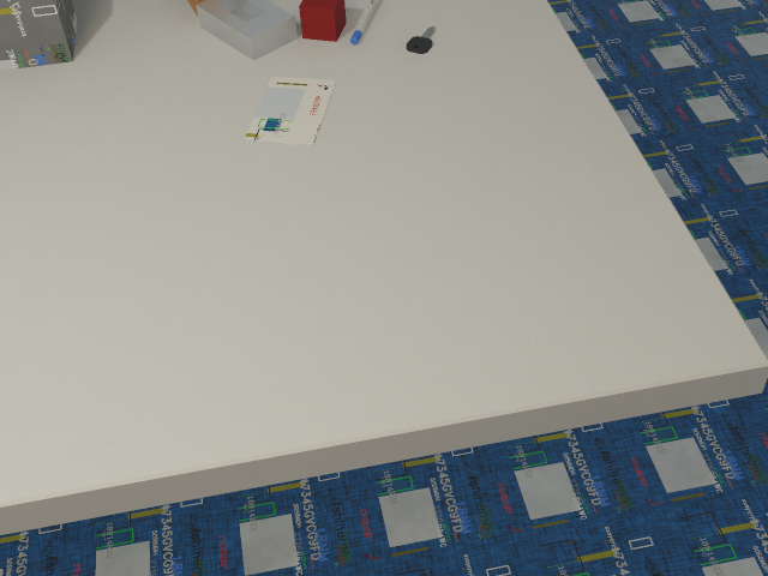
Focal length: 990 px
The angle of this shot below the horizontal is 46 degrees.
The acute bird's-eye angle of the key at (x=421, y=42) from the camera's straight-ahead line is 29 degrees.
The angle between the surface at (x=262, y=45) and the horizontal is 90 degrees.
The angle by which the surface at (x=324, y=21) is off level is 90 degrees.
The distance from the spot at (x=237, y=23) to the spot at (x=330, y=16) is 79 millimetres.
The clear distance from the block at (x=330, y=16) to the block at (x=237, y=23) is 4 millimetres.
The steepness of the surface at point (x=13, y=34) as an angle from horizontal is 90 degrees.
